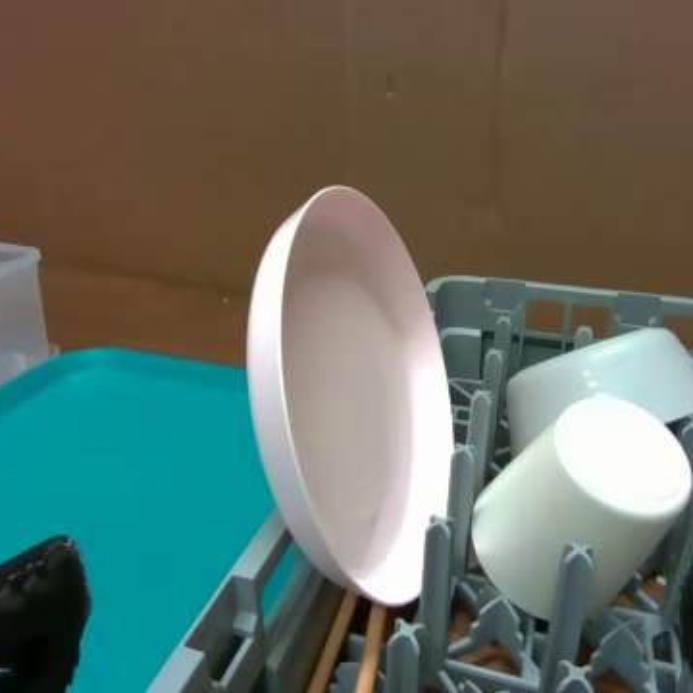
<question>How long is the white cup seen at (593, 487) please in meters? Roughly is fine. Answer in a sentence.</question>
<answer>At full length, the white cup seen at (593, 487) measures close to 0.10 m.</answer>
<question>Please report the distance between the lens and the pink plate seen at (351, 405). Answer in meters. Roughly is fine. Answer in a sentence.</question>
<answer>Seen from the camera, the pink plate seen at (351, 405) lies at a depth of 0.30 m.</answer>
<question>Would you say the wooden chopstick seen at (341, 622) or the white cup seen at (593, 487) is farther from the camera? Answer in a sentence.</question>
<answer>In this photo, of the wooden chopstick seen at (341, 622) and the white cup seen at (593, 487), the more distant one is the wooden chopstick.</answer>
